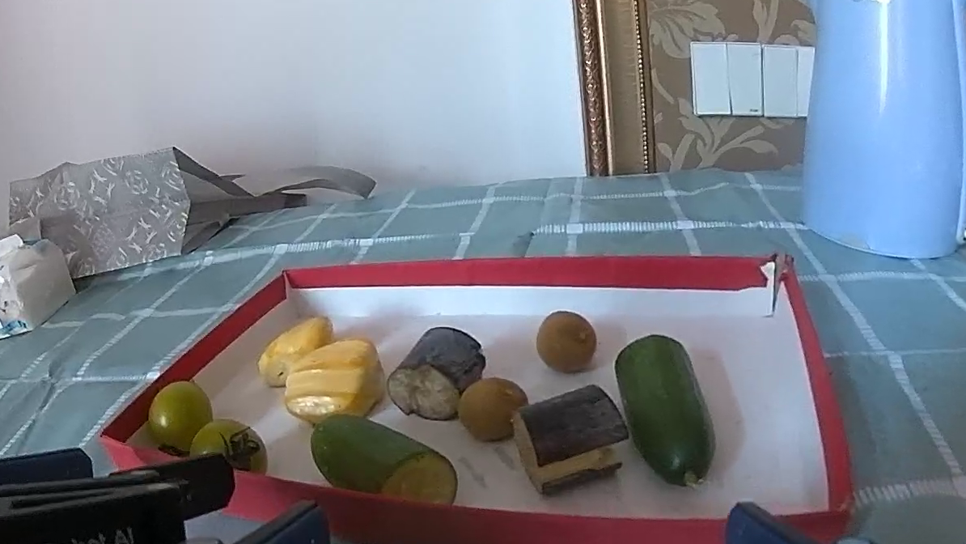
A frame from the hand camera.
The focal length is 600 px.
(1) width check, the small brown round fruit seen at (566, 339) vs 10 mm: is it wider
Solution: yes
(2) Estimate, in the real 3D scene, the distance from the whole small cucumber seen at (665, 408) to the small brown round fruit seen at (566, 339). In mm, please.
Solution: 78 mm
